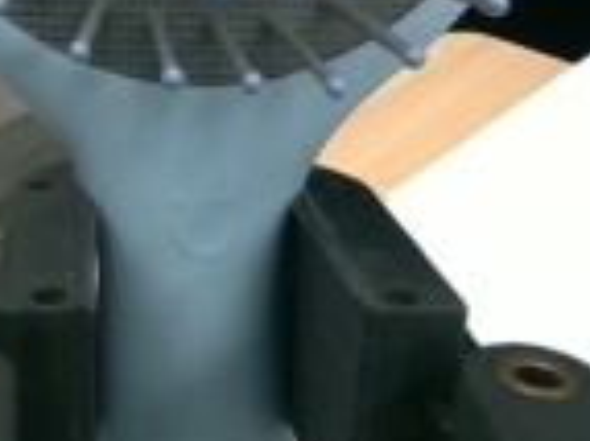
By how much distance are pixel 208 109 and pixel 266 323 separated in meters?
0.024

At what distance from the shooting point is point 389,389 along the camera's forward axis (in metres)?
0.082

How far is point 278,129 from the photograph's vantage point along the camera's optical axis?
0.091 m

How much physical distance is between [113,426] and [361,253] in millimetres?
33

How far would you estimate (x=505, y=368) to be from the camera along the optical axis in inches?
3.08

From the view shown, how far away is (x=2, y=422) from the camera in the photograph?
64mm

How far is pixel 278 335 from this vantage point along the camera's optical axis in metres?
0.099

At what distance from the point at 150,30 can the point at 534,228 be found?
14.18 inches

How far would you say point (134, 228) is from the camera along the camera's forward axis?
0.092 meters

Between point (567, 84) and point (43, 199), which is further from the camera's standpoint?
point (567, 84)

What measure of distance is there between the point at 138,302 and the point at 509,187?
0.370 meters

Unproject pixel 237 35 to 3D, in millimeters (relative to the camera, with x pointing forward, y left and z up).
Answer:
(86, 6, 18)

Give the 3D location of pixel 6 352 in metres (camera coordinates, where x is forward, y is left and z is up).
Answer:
(0.075, 0.025, -0.011)

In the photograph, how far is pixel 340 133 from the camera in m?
0.494

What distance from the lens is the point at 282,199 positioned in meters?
0.096

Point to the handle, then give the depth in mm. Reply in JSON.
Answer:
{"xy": [195, 360], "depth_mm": 94}
